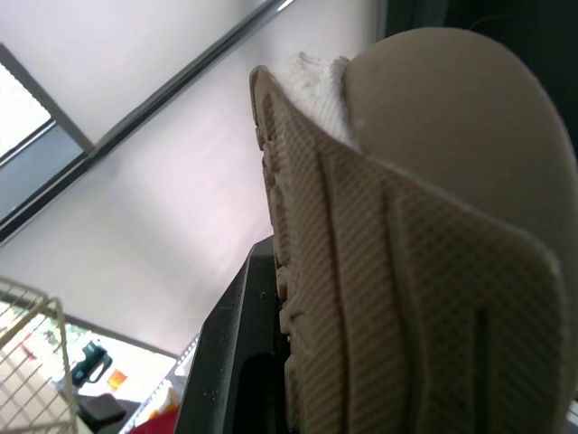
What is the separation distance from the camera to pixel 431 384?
59 mm

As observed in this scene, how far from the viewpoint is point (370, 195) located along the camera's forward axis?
0.198 feet

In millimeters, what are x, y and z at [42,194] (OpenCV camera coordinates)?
(-636, -56, 909)

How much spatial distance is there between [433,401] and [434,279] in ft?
0.067

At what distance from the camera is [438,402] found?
5.9 cm

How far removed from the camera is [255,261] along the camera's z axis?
78 mm

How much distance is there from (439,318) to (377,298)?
0.010m

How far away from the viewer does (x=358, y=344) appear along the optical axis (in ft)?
0.202

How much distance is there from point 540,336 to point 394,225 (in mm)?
30

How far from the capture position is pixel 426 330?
5.8cm

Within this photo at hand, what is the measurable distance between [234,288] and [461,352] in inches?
1.74

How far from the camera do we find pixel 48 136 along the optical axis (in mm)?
893

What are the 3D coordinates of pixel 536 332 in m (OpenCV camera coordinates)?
(0.040, 0.019, 0.058)

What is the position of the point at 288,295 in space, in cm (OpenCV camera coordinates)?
(0.0, 1.5, 6.7)

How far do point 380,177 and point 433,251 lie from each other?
0.015m

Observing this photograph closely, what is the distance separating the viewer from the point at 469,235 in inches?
2.30

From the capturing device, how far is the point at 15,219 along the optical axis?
34.79 inches

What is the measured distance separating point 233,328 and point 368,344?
0.026 meters
